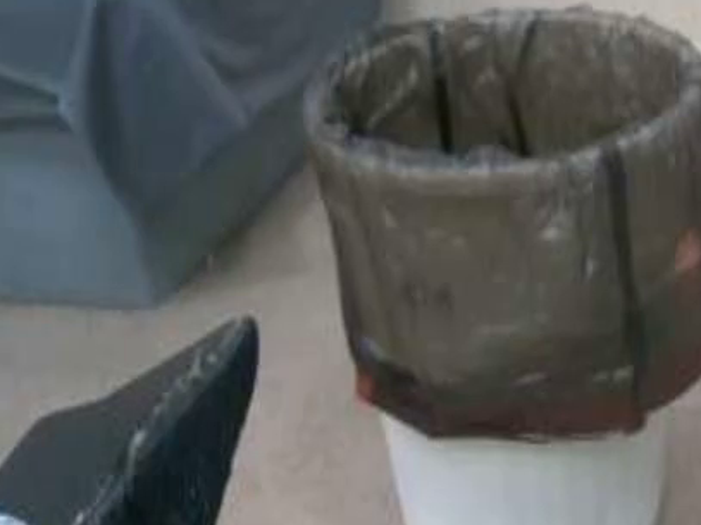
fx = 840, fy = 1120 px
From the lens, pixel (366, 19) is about 141.7 cm away.
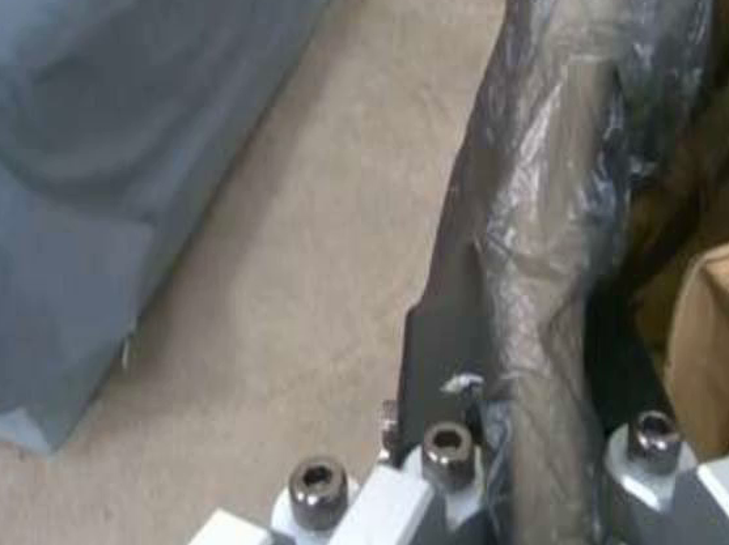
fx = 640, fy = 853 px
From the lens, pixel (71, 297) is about 48.3 cm away.
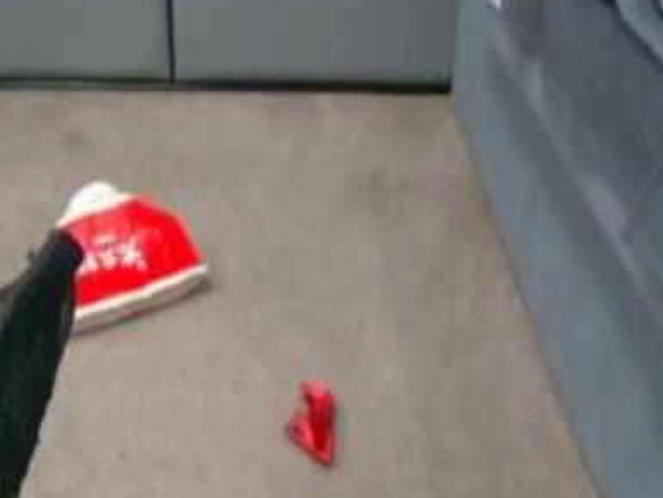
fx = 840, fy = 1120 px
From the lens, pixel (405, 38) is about 120.2 cm away.
